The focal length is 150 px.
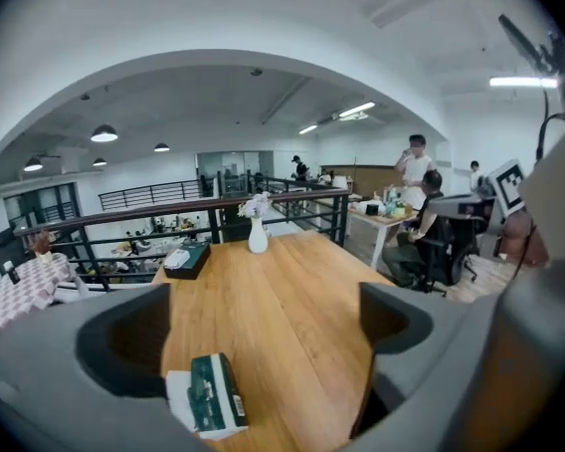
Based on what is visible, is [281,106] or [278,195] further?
[281,106]

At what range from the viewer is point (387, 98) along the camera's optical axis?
1.28 m

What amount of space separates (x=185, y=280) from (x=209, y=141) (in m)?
5.93

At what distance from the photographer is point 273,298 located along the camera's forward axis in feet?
1.74

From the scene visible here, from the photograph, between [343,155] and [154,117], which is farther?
[343,155]

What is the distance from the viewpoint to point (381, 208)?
1482 millimetres

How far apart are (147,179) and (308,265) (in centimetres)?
690.2

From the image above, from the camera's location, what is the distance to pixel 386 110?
11.208 ft

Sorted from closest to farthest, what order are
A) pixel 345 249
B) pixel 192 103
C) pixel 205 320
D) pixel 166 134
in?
pixel 205 320 < pixel 345 249 < pixel 192 103 < pixel 166 134

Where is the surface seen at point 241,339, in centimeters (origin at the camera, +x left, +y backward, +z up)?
(11.3, -37.4, -33.0)

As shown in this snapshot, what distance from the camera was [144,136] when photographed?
3.67 metres

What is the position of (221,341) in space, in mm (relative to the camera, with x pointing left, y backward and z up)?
(167, -356, -337)

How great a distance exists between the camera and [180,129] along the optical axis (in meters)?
4.16

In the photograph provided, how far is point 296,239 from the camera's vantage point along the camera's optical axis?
0.99 meters

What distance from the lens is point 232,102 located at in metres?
3.65

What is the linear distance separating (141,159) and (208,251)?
6.46 metres

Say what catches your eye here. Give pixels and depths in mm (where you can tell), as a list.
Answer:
- packet (215,395)
- container (187,257): 611 mm

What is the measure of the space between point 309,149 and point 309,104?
249.4 centimetres
